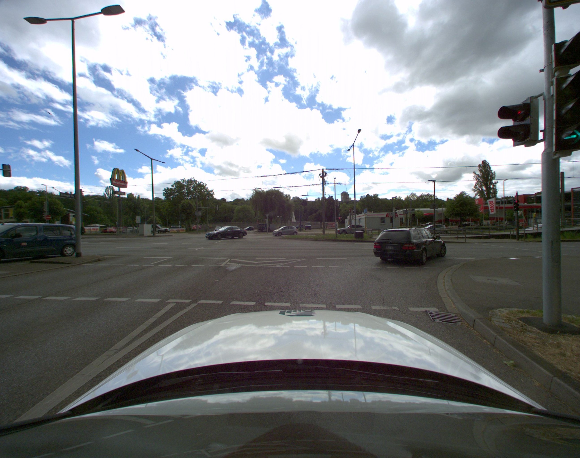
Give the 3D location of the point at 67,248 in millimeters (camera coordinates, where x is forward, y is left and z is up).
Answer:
(11548, 12060, -1079)

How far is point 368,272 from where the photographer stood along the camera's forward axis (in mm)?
7350

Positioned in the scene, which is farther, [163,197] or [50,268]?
[163,197]

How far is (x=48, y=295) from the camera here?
16.5 feet

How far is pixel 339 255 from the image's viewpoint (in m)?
11.6

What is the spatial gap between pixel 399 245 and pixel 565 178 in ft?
107

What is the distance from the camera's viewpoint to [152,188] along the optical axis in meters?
31.1

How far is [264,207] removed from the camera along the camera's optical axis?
71.1 meters

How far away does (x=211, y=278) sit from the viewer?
21.7 feet

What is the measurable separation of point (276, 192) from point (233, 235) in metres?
45.1

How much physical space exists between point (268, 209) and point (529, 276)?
65.3 metres

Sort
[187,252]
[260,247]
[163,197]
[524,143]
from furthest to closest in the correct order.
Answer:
[163,197]
[260,247]
[187,252]
[524,143]

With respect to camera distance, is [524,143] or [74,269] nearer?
[524,143]

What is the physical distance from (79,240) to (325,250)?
46.3 feet

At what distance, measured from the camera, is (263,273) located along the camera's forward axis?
23.9 ft

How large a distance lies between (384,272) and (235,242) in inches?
587

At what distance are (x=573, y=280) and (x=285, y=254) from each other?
32.9 ft

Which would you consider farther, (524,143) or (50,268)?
(50,268)

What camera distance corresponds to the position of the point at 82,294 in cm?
509

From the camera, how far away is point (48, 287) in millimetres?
5740

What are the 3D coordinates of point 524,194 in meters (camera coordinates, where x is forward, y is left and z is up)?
(78.41, -83.40, 11.83)

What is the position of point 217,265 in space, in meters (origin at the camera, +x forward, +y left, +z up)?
(8.96, 3.15, -1.53)

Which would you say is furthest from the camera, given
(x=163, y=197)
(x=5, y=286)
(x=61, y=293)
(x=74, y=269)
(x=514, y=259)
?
(x=163, y=197)
